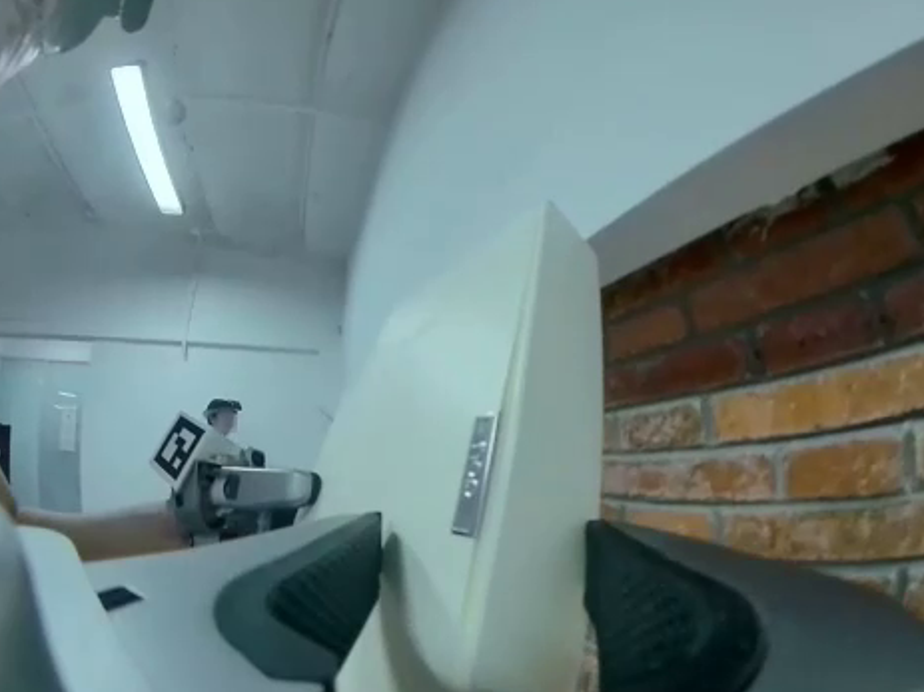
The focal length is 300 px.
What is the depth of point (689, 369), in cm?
29.0
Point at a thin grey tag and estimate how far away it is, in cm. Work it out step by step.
Position in the image: (475, 477)
Opposite edges: (464, 534), (488, 415)
Size in the image = sqrt((488 - 464)^2 + (534 - 415)^2) = 121 px
True size ≈ 3.7 cm
Distance from the camera = focal length * true size / size in the image = 300 * 3.7 / 121 = 9.2 cm
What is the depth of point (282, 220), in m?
2.25
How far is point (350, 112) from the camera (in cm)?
142.6
